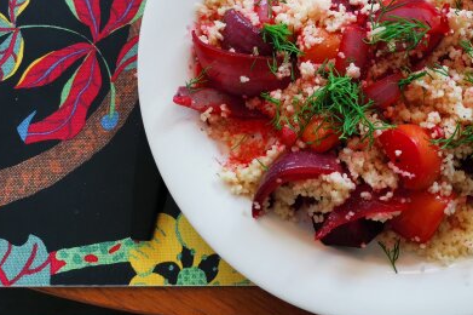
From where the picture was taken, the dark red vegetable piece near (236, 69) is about 53.6 cm away.
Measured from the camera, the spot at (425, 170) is 51.4 cm away.
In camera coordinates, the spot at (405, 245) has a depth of 53.4 cm.
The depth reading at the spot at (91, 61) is 58.6 cm.
